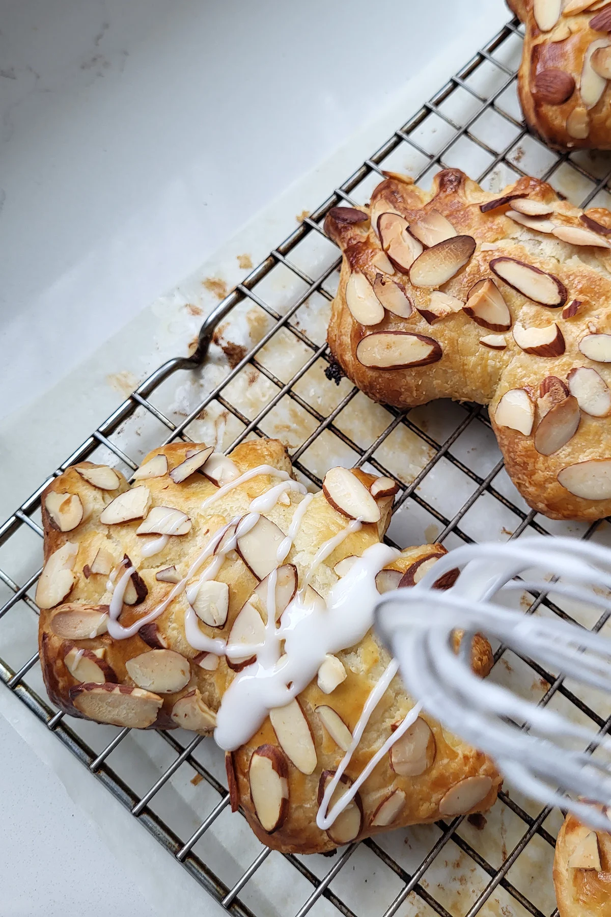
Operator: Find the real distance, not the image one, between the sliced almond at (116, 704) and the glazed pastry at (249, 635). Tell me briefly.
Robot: Somewhere around 37 mm.
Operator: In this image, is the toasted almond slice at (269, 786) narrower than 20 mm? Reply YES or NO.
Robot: YES
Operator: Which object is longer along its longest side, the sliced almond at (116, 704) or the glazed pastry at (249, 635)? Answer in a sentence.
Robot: That would be the glazed pastry.
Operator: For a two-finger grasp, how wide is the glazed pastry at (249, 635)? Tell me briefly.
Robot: Roughly 76 mm.
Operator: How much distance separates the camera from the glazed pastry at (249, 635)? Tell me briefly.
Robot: 290 mm.
